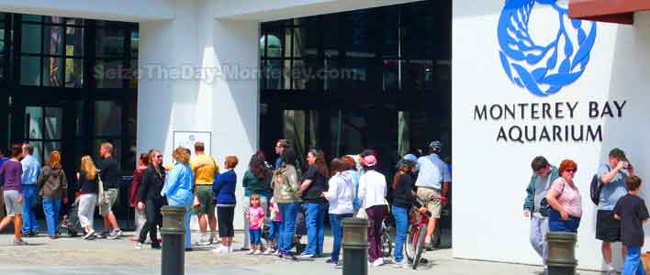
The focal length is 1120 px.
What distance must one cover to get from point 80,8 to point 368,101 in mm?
6691

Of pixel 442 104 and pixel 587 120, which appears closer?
pixel 587 120

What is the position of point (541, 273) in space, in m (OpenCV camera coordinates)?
(2.85, 1.80, 14.80)

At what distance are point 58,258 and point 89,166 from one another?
3.62 metres

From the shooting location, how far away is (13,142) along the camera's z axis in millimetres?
23984

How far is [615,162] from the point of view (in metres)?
14.1

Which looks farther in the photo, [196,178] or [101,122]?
[101,122]

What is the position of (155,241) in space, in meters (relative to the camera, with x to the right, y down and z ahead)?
(-2.67, 1.64, 17.67)

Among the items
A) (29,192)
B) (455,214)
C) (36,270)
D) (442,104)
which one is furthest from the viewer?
(442,104)

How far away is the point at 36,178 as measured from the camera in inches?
787

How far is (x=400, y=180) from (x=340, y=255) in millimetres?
1933

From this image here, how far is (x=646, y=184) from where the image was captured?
14.4 m

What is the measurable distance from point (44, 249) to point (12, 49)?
801 centimetres

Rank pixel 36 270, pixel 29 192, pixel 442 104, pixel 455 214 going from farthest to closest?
pixel 442 104
pixel 29 192
pixel 455 214
pixel 36 270

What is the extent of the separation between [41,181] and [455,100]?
305 inches

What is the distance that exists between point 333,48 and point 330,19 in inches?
24.0

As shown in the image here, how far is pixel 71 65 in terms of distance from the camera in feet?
80.0

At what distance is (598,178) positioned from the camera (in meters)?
14.3

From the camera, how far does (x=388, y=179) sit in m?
23.9

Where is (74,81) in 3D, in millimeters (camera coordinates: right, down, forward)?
(-5441, -1228, 24406)

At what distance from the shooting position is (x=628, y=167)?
562 inches

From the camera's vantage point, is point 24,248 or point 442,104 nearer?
point 24,248

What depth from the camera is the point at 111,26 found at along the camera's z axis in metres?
24.5
